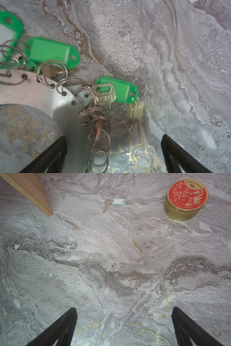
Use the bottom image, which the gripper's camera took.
what in-plane offset gets the end effector aligned with the white tag at (115, 202) in the wrist cam view
=> 2.1 centimetres left, 9.5 centimetres up
Could you work out how far sideways the hand must move to line up with the red-topped gold tin at (186, 198)?
=> 16.6 centimetres right
how far do I still have to push forward to be even with the red-topped gold tin at (186, 198)
=> about 22.5 centimetres
